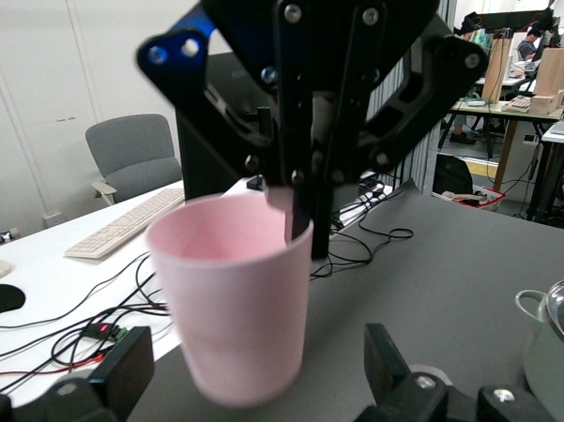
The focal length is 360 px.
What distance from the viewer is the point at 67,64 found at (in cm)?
190.0

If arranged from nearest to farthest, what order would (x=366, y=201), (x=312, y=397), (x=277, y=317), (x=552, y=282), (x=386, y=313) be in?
1. (x=277, y=317)
2. (x=312, y=397)
3. (x=386, y=313)
4. (x=552, y=282)
5. (x=366, y=201)

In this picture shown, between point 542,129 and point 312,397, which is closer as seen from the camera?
point 312,397

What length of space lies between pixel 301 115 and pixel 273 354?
11.7 centimetres

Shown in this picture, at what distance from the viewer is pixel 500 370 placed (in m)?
0.571

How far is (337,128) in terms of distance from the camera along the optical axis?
0.161 meters

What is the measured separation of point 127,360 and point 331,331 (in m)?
0.579

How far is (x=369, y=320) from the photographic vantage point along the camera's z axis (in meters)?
0.683

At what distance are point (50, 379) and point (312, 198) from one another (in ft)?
2.129

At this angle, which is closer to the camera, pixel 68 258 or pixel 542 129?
pixel 68 258

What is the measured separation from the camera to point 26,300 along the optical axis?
790 mm

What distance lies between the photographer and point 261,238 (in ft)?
0.743

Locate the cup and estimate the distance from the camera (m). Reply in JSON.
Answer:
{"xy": [235, 301], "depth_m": 0.161}

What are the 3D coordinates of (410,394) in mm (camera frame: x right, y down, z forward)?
(35, 50, 99)

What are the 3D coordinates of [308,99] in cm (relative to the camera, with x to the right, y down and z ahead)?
(1.1, -4.6, 15.1)

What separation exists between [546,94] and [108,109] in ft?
8.355

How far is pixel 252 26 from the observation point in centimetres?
13.8

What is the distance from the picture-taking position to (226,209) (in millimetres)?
224
